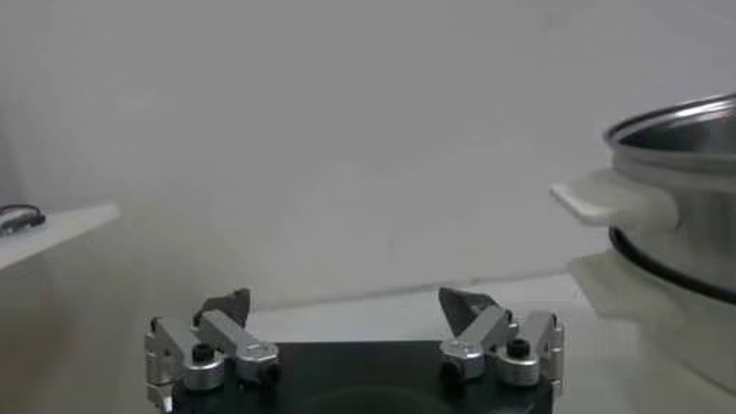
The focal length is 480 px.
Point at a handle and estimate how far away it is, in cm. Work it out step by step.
Position in the image: (608, 200)
Endpoints: (551, 193), (676, 205)
Size in the image = sqrt((676 - 551)^2 + (205 - 193)^2) = 126 px
True size ≈ 7.8 cm
Depth = focal length * true size / size in the image = 480 * 7.8 / 126 = 29.7 cm
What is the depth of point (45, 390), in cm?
81.5
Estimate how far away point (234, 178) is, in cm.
68.4
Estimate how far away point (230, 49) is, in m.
0.649
